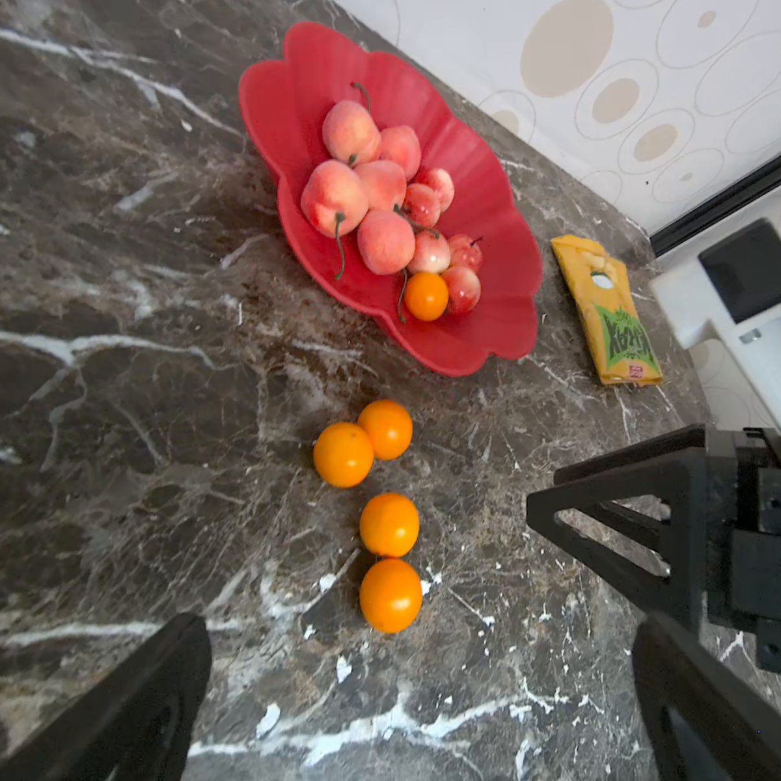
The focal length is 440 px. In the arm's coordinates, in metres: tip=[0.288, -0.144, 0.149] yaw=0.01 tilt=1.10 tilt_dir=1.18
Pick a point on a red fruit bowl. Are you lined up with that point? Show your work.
Red fruit bowl: pixel (289, 90)
Where the gripper would land if lowered straight down: (228, 639)
Error right in the image: about -0.033 m (measured in the arm's xy plane; from this camera angle, the point appears right of the landing spot)
Error up in the image: about 0.285 m
Image right, in the arm's axes = (cos(yaw), sin(yaw)) = (cos(0.01), sin(0.01)) = (1.000, 0.010)
Image up, in the arm's axes = (-sin(yaw), cos(yaw)) = (-0.010, 1.000)
Move = error right * image right + error up * image up = -0.033 * (1.000, 0.010) + 0.285 * (-0.010, 1.000) = (-0.036, 0.285) m
Goal = tip + move = (0.288, -0.144) + (-0.036, 0.285) = (0.252, 0.141) m
Length of the move = sqrt((-0.036)^2 + 0.285^2) = 0.287 m
Lined up (within 0.02 m)? 0.287 >= 0.02, so no
